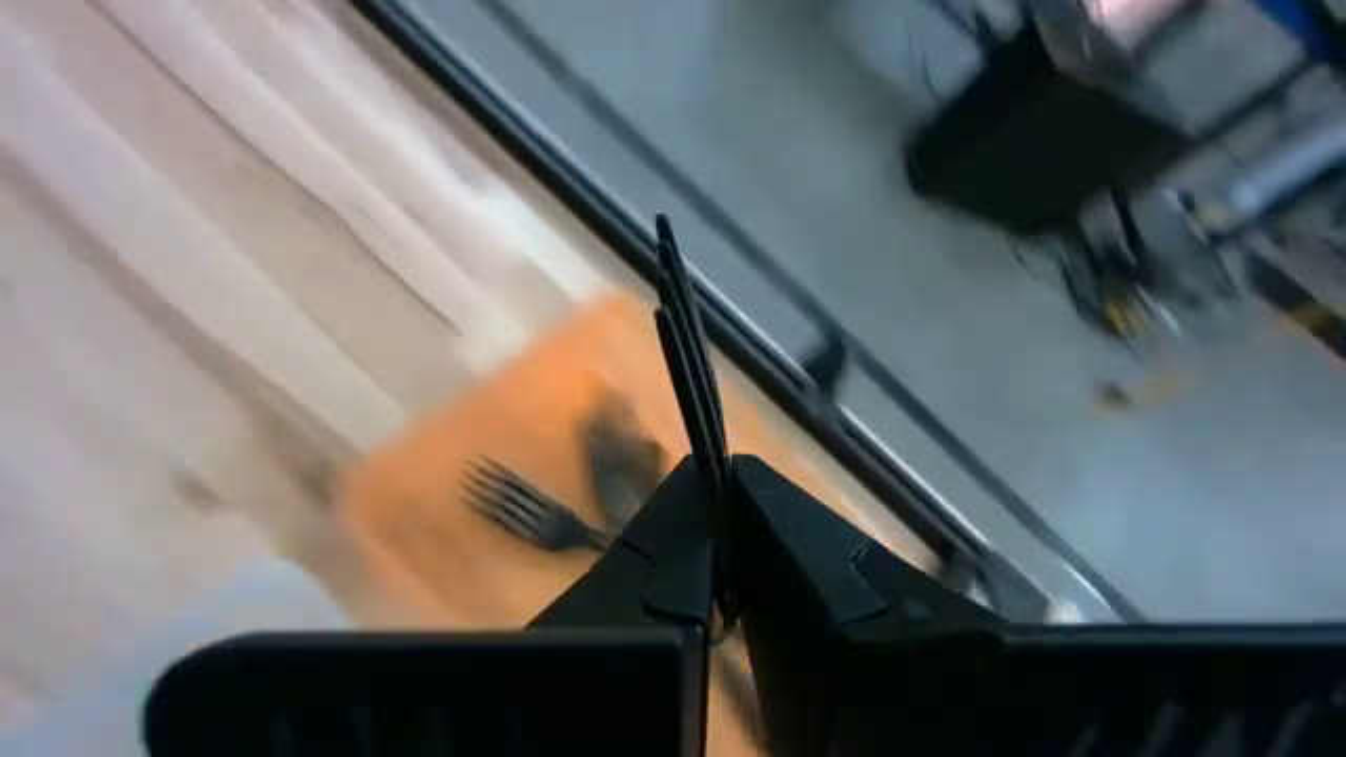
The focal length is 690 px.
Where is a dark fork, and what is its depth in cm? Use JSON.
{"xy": [507, 497], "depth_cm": 35.3}
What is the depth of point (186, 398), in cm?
31.9
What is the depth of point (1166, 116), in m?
2.065
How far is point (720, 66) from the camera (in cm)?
222.2
